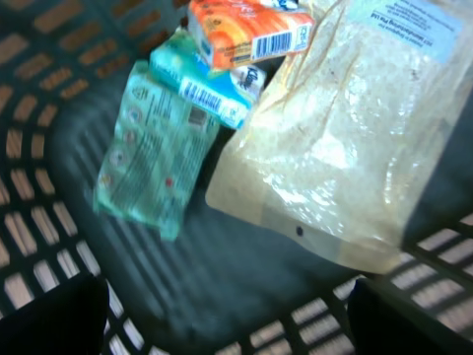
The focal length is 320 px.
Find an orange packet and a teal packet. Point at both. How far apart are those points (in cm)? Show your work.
Orange packet: pixel (246, 31), depth ≈ 20.4 cm
Teal packet: pixel (166, 131), depth ≈ 24.2 cm
Gap in the image plane ≈ 8.3 cm
Depth gap = 24.2 - 20.4 = 3.8 cm
Total distance = sqrt(gap in the image plane^2 + depth gap^2) = sqrt(8.3^2 + 3.8^2) = 9.1 cm
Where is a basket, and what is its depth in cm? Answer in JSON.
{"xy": [21, 63], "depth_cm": 18.6}
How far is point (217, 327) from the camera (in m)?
0.27
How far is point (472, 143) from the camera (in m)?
0.25
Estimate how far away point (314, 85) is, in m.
0.23
